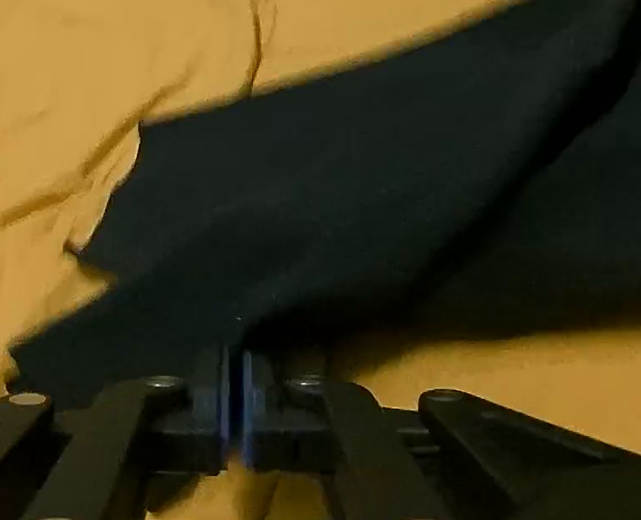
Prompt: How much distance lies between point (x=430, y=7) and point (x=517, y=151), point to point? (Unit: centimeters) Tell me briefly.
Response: My estimate is 14.2 cm.

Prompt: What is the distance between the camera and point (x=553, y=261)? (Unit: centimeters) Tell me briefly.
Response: It's roughly 16.6 cm from the lens.

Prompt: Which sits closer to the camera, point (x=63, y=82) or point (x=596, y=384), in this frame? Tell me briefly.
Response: The nearer one is point (x=596, y=384).

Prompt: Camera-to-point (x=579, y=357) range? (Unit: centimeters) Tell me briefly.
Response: 16.4 cm or so.

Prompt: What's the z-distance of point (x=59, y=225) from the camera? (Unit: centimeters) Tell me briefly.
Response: 29.6 cm, roughly.

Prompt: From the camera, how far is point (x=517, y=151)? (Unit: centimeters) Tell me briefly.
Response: About 17.5 cm from the camera.

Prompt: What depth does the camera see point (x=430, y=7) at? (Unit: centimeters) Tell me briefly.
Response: It's roughly 28.4 cm from the lens.

